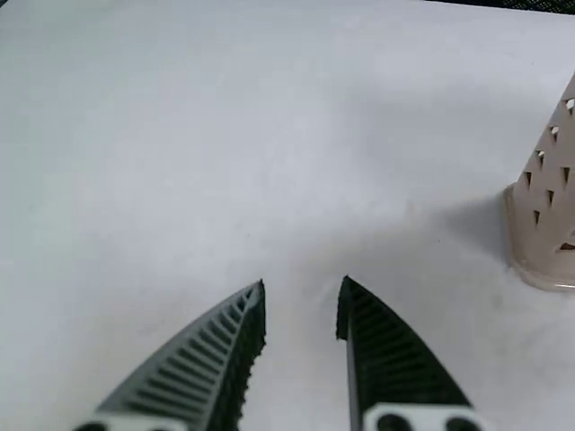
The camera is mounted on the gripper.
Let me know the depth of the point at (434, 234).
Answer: I'd say 23.4 cm.
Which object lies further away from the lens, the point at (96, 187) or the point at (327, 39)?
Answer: the point at (327, 39)
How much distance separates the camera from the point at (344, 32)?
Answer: Close to 36.8 cm.
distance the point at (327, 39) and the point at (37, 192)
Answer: Around 26.5 cm, point to point.
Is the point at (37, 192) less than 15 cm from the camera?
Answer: no
